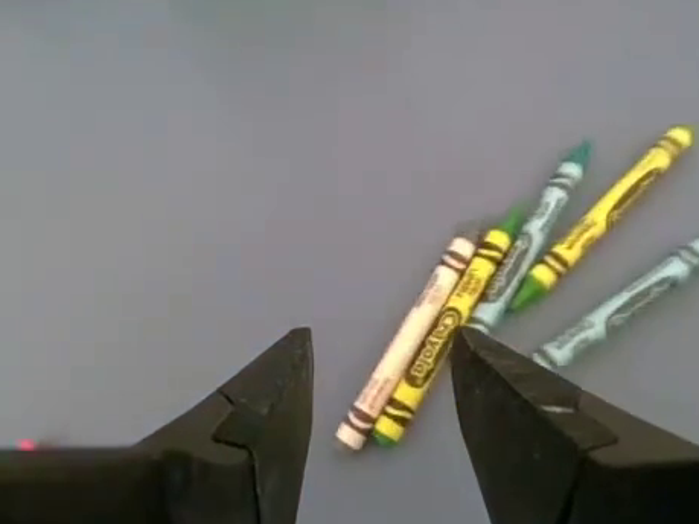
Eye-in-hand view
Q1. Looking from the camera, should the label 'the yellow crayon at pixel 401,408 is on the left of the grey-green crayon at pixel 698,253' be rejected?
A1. No.

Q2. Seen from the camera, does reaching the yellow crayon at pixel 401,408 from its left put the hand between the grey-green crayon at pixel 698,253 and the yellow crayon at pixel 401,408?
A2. No.

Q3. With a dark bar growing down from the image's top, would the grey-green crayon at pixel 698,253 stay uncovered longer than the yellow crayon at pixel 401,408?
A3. No.

